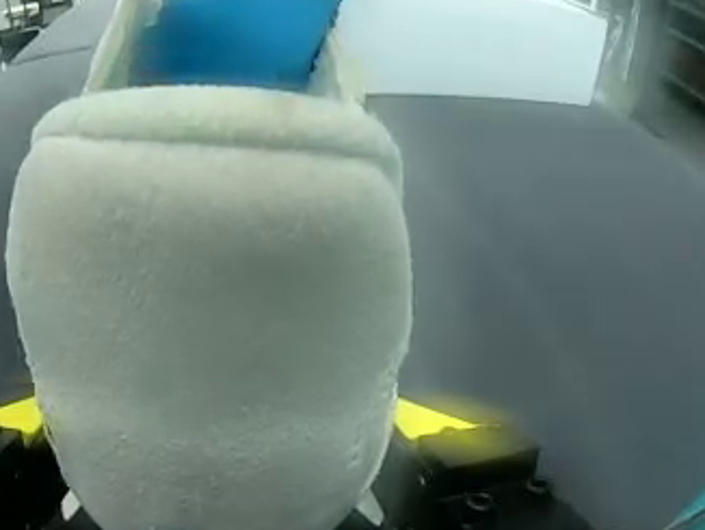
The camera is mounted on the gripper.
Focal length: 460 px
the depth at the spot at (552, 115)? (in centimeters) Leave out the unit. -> 38.8
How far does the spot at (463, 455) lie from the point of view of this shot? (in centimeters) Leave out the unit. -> 7.7
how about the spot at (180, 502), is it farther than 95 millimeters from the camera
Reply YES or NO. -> NO.
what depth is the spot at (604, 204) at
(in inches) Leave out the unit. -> 10.8
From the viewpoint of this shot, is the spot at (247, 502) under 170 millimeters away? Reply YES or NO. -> YES.
